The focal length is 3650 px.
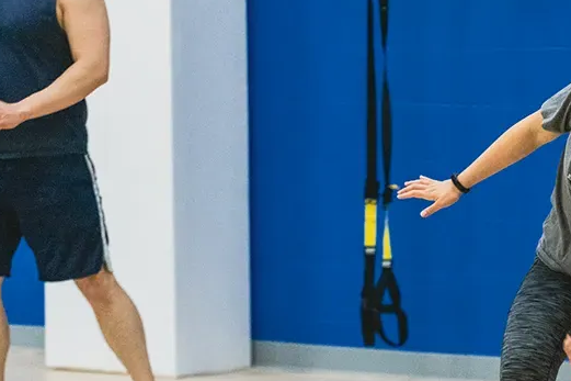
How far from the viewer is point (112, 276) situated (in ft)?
41.4

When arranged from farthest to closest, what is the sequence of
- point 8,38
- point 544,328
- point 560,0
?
1. point 560,0
2. point 8,38
3. point 544,328

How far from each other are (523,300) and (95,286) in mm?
3387

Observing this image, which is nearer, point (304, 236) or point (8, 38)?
point (8, 38)

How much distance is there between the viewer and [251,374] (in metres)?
16.0

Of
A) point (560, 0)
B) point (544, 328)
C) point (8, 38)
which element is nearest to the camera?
point (544, 328)

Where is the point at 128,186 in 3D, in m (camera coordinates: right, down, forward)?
(-0.68, -0.02, 15.79)

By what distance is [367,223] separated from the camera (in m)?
14.8

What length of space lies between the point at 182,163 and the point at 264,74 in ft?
2.41

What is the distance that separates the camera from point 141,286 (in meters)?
15.8

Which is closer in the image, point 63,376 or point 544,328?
point 544,328

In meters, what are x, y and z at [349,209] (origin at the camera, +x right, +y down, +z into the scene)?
(0.28, 0.08, 15.90)

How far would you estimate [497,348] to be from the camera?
15.4 m

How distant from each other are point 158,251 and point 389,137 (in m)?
1.40

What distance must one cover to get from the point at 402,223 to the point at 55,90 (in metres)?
3.92

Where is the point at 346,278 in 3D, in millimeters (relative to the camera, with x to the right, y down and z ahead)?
(268, 383, 15921)

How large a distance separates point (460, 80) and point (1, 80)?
348 centimetres

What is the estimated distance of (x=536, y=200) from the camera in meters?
15.1

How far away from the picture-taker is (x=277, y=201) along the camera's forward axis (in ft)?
53.3

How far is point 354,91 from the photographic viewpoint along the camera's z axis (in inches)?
621

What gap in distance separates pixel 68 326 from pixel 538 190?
238cm

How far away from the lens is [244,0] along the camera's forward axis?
16.1 metres

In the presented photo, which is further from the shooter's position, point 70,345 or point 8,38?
point 70,345
